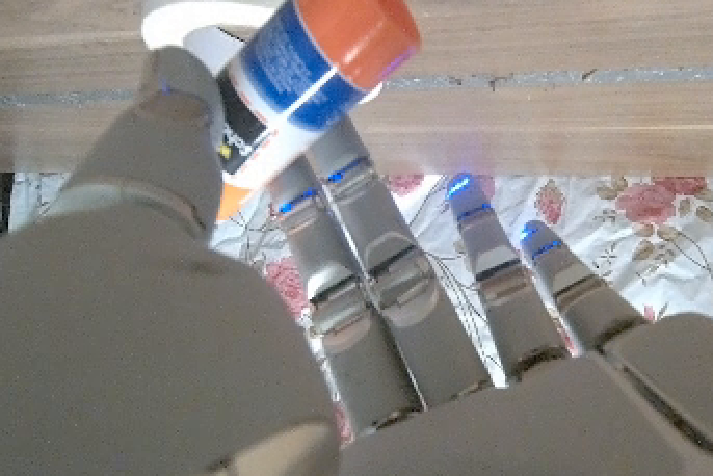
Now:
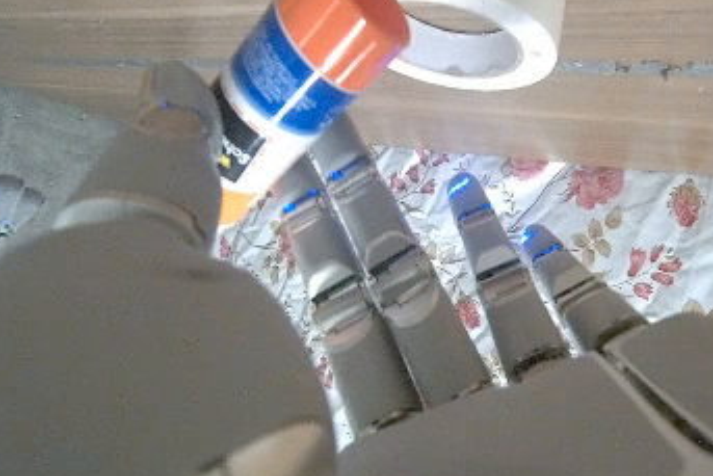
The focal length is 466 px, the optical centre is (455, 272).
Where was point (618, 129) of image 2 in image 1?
[474, 139]
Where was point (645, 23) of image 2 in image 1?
[461, 40]
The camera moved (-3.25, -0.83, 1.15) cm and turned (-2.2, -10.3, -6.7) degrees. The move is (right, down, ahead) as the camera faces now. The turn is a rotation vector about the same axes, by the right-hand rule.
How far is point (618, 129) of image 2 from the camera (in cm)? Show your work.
In image 1: (474, 139)
Lens distortion: small, but non-square pixels can throw off triangulation
Depth ≈ 39.6 cm
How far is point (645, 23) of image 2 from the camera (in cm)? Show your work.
In image 1: (461, 40)
Lens distortion: small, but non-square pixels can throw off triangulation
Depth ≈ 23.2 cm
